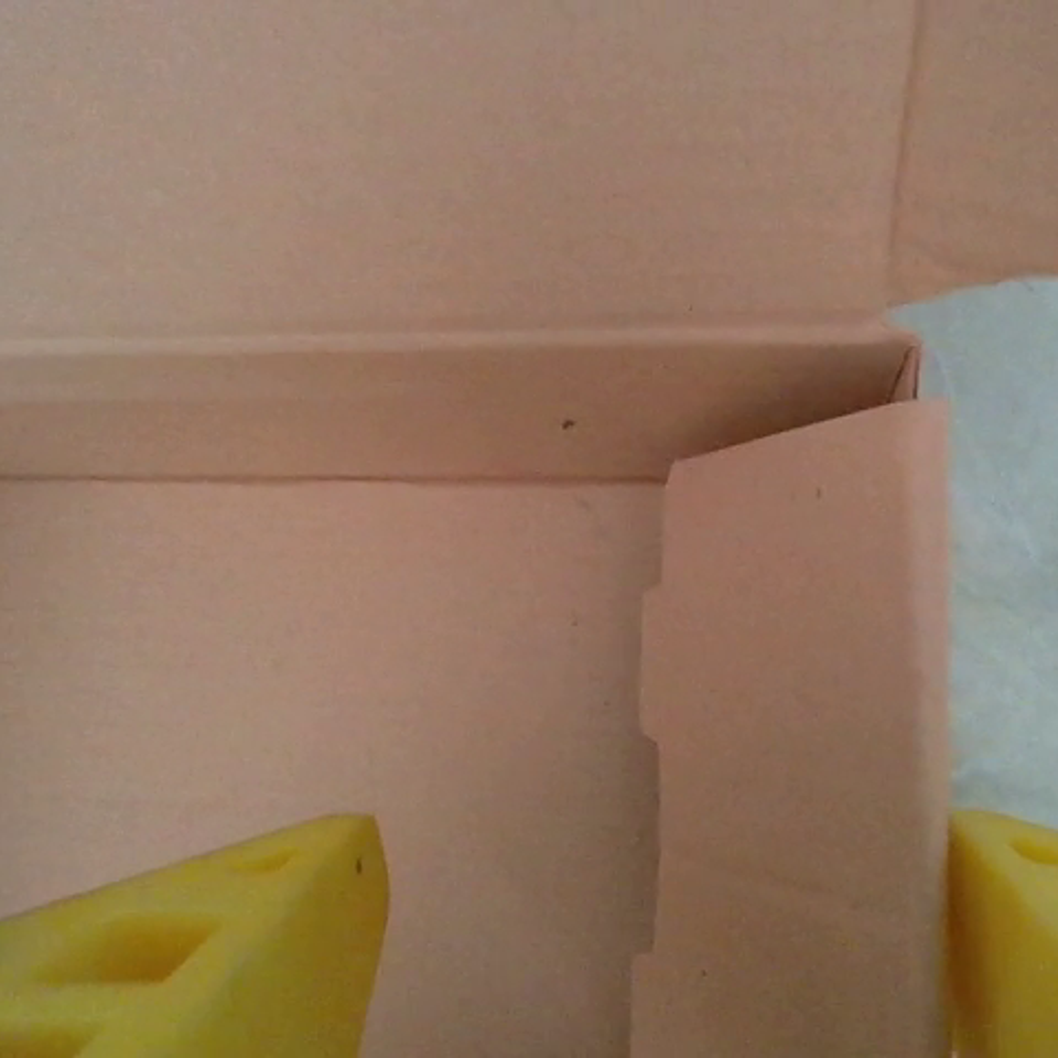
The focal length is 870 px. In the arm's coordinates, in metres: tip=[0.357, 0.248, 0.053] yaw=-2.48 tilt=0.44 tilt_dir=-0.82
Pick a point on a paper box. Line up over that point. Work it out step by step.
Paper box: at (351, 309)
Going straight down, the gripper lands at: (660, 756)
Error right in the image: about -0.032 m
Error up in the image: about 0.060 m
Image right, in the arm's axes = (cos(yaw), sin(yaw)) = (cos(-2.48), sin(-2.48)) = (-0.789, -0.614)
Image up, in the arm's axes = (-sin(yaw), cos(yaw)) = (0.614, -0.789)
Move = error right * image right + error up * image up = -0.032 * (-0.789, -0.614) + 0.060 * (0.614, -0.789) = (0.062, -0.028) m
New position = tip + move = (0.357, 0.248) + (0.062, -0.028) = (0.419, 0.220) m
Length of the move = sqrt(0.062^2 + (-0.028)^2) = 0.068 m
Lined up before moving (within 0.02 m)? 0.068 >= 0.02, so no
